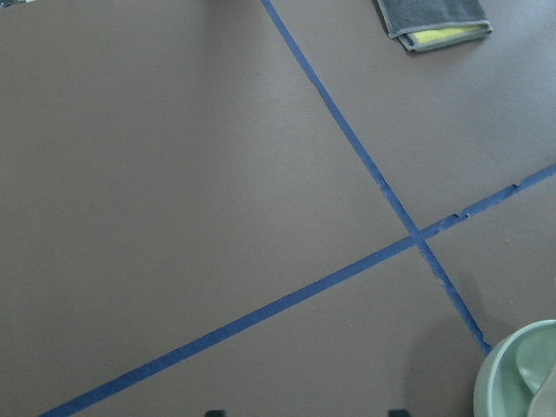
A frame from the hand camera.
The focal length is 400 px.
Compute the depth of the spot at pixel [454, 393] in camera coordinates.
Answer:
Around 32.6 cm.
Compute the depth of the spot at pixel [546, 373] in camera coordinates.
Answer:
Around 31.9 cm.
Compute the depth of the spot at pixel [142, 294] in camera coordinates.
Answer:
Around 32.6 cm.
